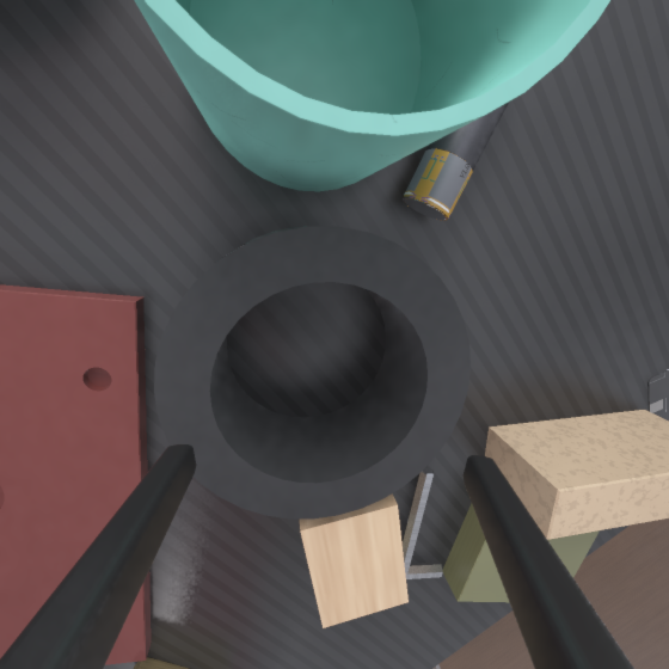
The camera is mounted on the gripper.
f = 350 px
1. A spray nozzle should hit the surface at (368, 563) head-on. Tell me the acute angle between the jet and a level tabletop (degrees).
90
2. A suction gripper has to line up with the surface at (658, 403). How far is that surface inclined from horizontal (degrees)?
0
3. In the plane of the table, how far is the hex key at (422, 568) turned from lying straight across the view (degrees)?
81
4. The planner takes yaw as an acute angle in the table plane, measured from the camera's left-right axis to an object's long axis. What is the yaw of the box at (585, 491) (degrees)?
0
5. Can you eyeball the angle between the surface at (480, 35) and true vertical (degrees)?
0
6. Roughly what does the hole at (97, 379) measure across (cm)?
1.1
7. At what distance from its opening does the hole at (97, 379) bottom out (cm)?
0.4
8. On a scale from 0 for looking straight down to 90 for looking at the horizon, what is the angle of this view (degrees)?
20
